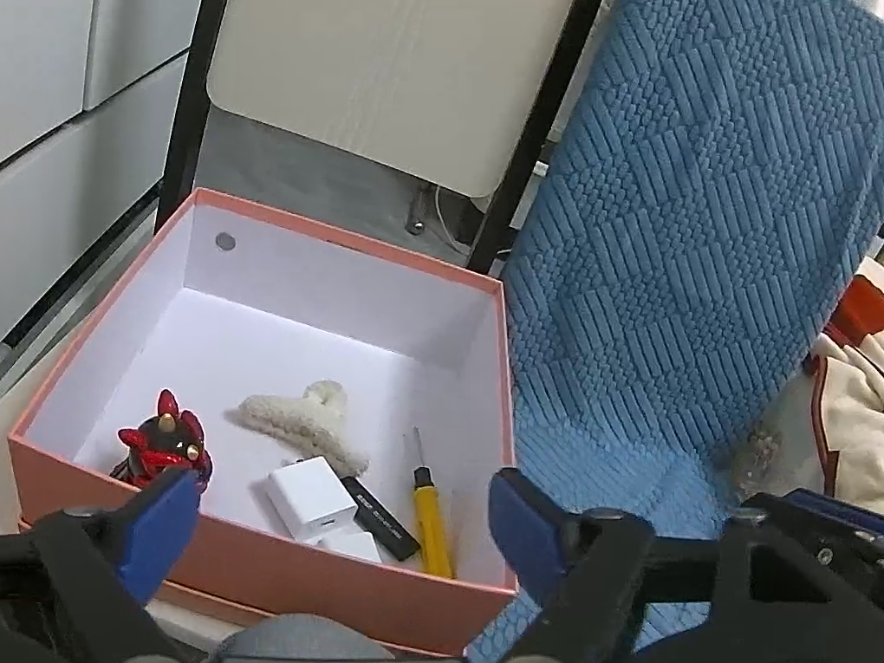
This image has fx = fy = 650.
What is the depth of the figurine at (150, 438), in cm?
43.6
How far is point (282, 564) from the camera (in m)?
0.34
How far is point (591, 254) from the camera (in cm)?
59.2
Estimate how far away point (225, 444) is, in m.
0.52
